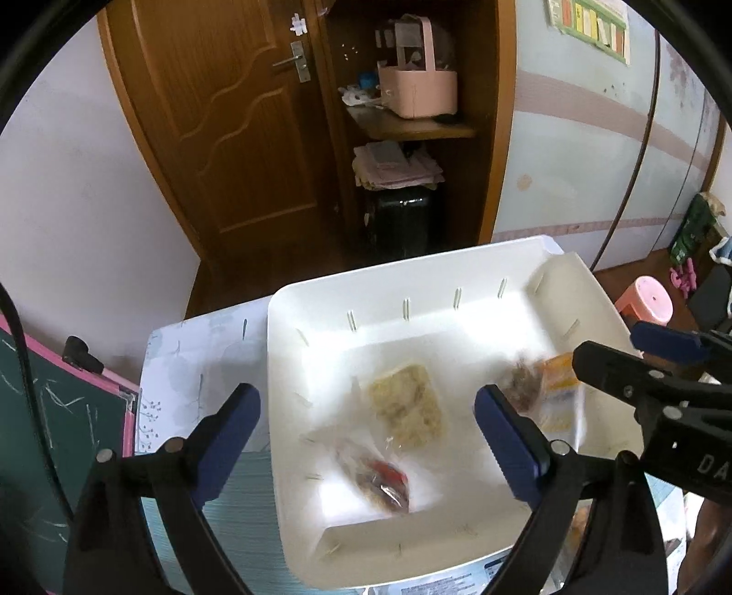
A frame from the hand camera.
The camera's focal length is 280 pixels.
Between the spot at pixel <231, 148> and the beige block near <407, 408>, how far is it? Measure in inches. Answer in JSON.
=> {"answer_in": 50.1}
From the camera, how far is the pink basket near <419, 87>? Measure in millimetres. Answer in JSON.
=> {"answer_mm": 559}
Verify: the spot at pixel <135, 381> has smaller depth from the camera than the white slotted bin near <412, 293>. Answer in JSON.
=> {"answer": false}
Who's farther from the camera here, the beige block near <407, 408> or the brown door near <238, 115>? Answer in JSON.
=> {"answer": "brown door"}
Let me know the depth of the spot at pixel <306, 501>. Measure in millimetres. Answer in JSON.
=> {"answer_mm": 177}
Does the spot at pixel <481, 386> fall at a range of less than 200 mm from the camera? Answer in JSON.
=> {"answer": false}
